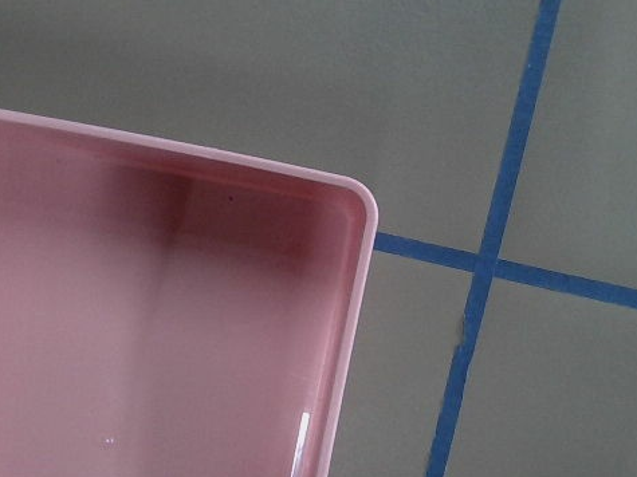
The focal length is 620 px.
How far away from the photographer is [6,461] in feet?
1.165

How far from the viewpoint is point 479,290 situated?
0.337 meters

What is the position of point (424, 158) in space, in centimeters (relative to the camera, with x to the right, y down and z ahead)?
(5.7, -4.3, 33.5)

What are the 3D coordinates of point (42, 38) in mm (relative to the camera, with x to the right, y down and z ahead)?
(-155, -112, 345)

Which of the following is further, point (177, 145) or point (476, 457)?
point (476, 457)

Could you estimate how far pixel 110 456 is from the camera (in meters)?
0.351

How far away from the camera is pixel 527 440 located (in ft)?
1.113

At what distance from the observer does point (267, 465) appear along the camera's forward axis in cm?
34.6

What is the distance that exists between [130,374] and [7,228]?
0.354 feet

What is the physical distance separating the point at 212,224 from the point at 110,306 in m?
0.074

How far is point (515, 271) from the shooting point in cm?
33.5

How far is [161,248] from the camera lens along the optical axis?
34.4 cm

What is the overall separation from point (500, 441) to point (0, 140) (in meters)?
0.323

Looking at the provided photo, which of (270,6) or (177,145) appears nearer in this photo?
(177,145)

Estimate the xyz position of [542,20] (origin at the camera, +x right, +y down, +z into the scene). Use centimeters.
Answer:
(11.9, -11.6, 32.8)

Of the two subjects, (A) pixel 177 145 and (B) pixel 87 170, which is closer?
(A) pixel 177 145

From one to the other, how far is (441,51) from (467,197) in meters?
0.080

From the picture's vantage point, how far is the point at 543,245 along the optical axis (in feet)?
1.095

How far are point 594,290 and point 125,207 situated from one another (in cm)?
25.9

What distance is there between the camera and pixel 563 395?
337 mm

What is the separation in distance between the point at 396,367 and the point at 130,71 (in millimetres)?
220
